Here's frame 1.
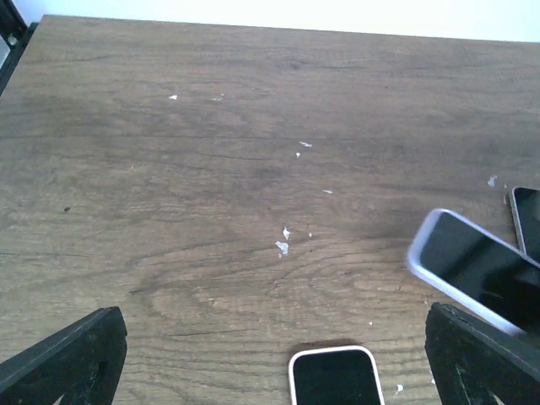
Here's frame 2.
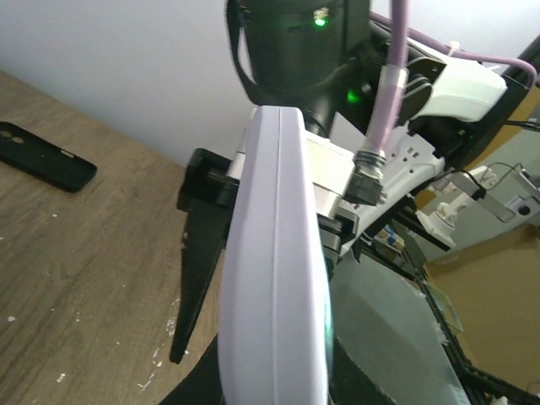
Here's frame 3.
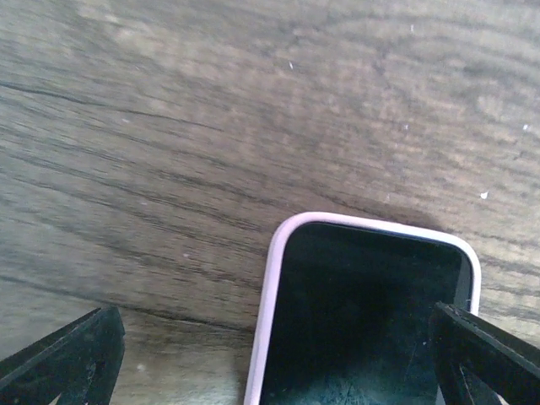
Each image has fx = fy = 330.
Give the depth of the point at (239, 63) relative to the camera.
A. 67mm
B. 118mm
B.
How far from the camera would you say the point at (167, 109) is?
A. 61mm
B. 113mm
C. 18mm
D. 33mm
B.
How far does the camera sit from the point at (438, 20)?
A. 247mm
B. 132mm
B.
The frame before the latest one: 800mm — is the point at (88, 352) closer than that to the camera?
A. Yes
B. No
A.
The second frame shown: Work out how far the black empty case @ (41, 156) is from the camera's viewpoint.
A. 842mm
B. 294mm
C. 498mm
C.
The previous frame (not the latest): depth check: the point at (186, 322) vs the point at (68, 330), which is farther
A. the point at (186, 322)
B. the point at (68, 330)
B.
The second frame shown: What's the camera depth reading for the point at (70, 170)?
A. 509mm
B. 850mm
A.
